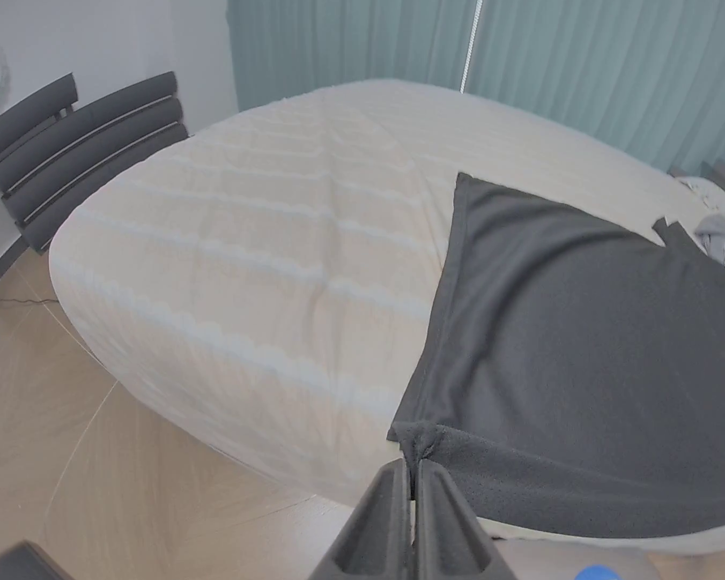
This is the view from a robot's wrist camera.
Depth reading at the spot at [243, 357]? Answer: About 185 millimetres
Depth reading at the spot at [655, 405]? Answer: About 129 millimetres
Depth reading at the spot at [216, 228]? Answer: About 272 millimetres
